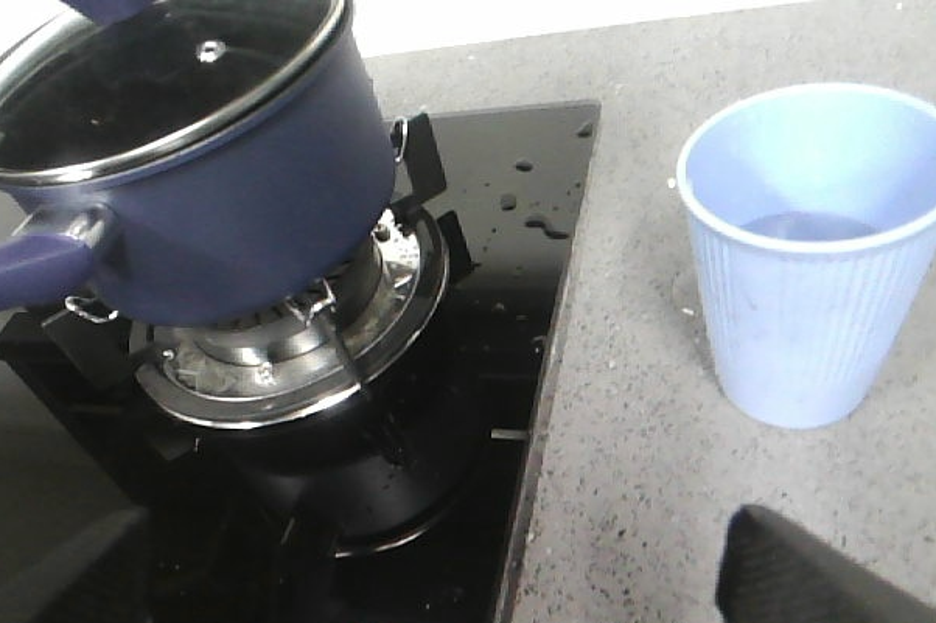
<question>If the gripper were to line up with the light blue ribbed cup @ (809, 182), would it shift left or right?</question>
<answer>Right, I think.</answer>
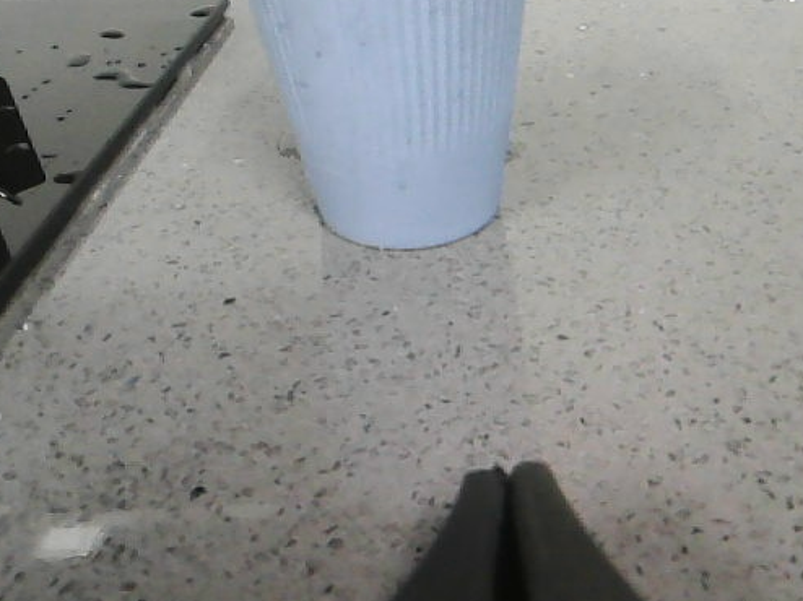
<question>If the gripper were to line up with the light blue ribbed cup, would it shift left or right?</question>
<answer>Left, I think.</answer>
